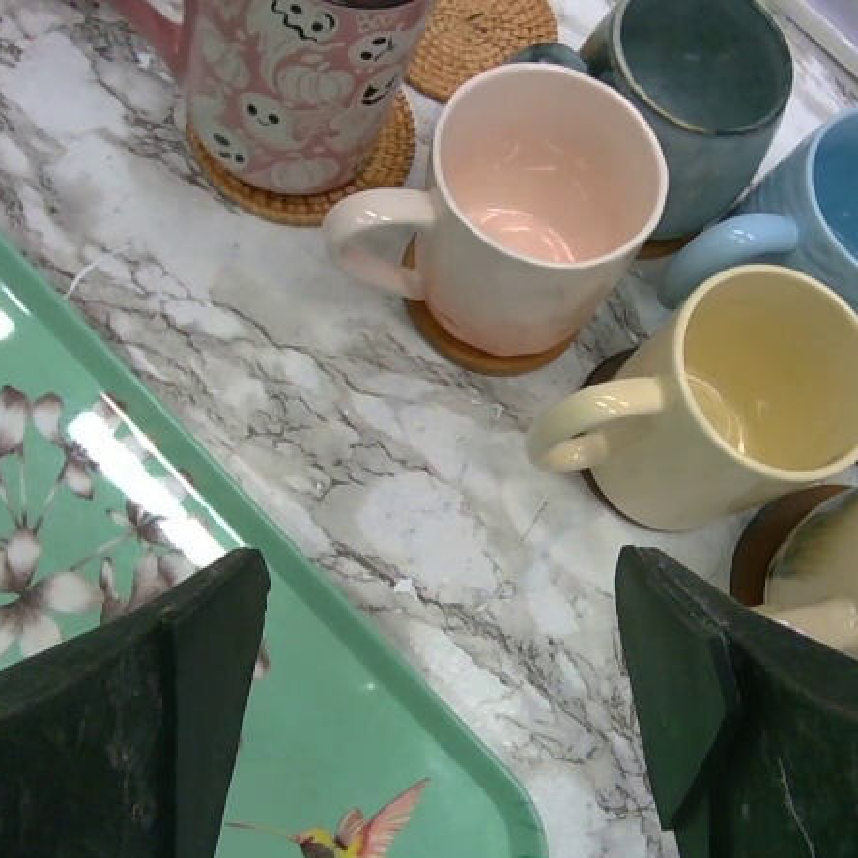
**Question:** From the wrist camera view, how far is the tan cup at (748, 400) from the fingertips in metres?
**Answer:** About 0.228 metres.

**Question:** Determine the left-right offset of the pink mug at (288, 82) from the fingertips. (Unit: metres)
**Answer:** 0.060 metres to the left, approximately.

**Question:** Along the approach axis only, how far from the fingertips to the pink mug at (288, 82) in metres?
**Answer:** Roughly 0.212 metres.

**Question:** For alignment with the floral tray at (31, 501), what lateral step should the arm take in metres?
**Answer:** Probably 0.166 metres to the left.

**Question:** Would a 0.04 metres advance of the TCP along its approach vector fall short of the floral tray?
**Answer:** Yes.

